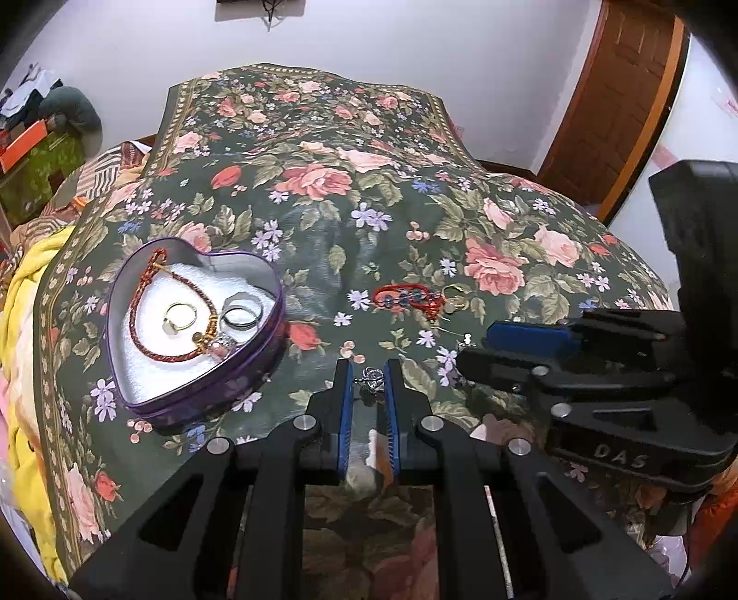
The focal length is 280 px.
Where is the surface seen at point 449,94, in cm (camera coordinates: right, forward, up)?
(46.0, 130.5, 118.9)

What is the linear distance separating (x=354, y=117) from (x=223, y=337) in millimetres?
591

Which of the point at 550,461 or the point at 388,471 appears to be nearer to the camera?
the point at 550,461

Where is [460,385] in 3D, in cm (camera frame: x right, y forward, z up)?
(5.1, 15.0, -5.0)

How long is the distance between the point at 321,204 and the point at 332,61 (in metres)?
1.381

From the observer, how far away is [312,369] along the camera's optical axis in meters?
0.140

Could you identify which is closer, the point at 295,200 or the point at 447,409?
the point at 447,409

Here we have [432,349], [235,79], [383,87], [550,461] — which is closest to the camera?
[550,461]

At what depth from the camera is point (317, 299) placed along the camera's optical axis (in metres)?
0.170

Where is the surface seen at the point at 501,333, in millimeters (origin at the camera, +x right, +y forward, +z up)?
(78, 155, -21)

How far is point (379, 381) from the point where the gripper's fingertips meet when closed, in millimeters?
9

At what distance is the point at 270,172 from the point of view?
0.671 ft

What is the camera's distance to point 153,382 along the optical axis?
9.1cm

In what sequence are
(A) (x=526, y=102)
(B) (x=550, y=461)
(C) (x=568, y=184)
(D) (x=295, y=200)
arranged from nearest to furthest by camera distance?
(B) (x=550, y=461) < (D) (x=295, y=200) < (A) (x=526, y=102) < (C) (x=568, y=184)

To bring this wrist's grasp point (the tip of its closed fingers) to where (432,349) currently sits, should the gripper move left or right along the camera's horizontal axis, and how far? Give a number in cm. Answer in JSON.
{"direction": "right", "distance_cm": 3.6}

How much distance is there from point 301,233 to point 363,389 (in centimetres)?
10.9

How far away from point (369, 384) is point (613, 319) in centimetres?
14.8

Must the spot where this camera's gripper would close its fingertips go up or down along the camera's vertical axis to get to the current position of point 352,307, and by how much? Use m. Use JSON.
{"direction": "up", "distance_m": 0.029}

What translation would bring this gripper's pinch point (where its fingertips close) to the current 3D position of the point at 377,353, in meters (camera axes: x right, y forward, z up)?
(0.004, 0.022, 0.004)

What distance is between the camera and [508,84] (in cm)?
126.9

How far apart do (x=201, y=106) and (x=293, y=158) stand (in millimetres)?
404

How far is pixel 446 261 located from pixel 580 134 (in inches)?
80.99

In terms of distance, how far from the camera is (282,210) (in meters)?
0.186

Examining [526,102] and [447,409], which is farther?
[526,102]

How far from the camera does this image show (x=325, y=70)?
1.057 m

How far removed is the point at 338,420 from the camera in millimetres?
80

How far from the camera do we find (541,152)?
5.711ft
